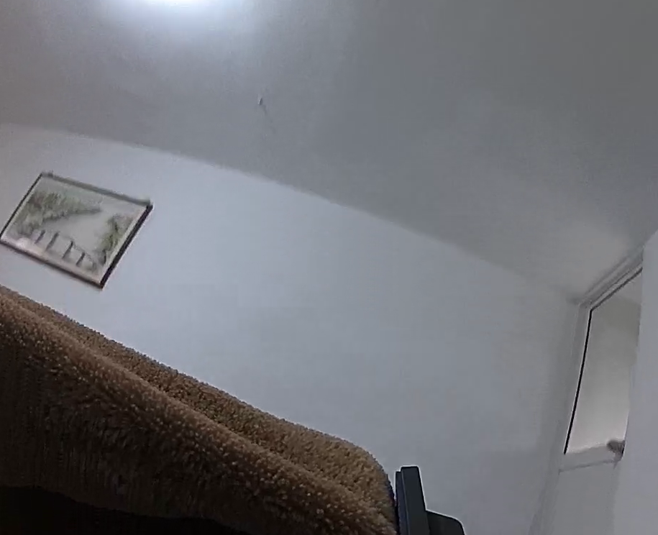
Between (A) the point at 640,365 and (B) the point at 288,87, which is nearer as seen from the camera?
(A) the point at 640,365

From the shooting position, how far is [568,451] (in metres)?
2.056

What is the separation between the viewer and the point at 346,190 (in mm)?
2870

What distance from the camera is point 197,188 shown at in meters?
3.017

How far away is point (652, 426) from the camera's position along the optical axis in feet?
4.345

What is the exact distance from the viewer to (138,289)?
102.45 inches

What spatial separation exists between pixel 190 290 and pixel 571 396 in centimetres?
241.5

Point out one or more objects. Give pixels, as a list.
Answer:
- fuzzy brown fleece garment (103, 405)

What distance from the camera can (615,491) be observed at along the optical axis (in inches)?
53.91

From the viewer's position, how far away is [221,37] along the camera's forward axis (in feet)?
7.200

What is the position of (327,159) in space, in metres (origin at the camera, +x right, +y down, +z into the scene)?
(-0.019, -0.675, 2.716)

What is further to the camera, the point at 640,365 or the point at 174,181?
the point at 174,181

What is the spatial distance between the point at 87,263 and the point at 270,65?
169.1 centimetres

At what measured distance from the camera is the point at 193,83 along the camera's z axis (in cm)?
253.7

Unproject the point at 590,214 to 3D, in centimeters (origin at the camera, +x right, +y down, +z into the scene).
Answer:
(140.7, -35.4, 214.2)

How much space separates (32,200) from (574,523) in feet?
13.656

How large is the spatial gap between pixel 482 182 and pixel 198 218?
1.784m
